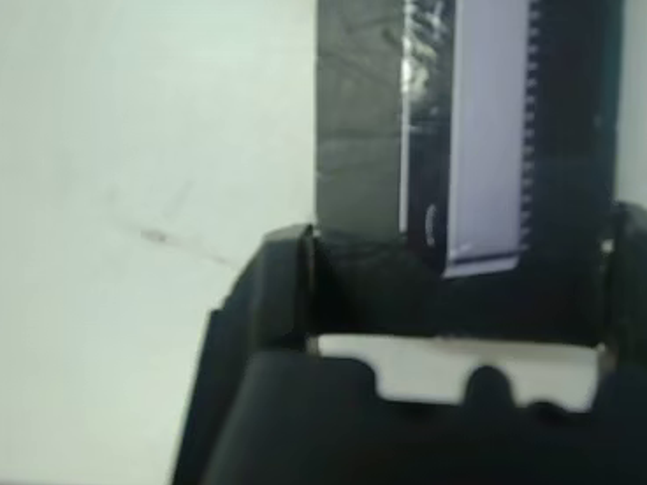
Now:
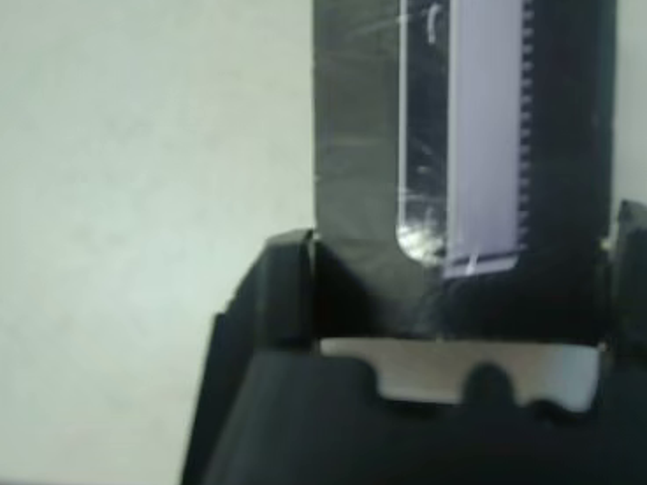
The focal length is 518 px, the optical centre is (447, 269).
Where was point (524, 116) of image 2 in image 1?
moved
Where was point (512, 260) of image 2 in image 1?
moved
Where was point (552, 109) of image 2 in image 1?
moved
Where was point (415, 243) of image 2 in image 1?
moved
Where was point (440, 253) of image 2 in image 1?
moved
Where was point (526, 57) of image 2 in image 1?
moved
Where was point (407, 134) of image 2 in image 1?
moved
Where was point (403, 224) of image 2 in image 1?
moved
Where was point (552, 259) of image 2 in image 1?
moved
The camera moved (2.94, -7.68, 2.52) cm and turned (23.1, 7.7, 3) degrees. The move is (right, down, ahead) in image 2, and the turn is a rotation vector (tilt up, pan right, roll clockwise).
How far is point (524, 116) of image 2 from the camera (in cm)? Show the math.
Match in image 1: it moved, so can't triangulate
Estimated depth ≈ 9.5 cm
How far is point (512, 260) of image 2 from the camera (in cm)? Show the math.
Match in image 1: it moved, so can't triangulate
Estimated depth ≈ 9.6 cm
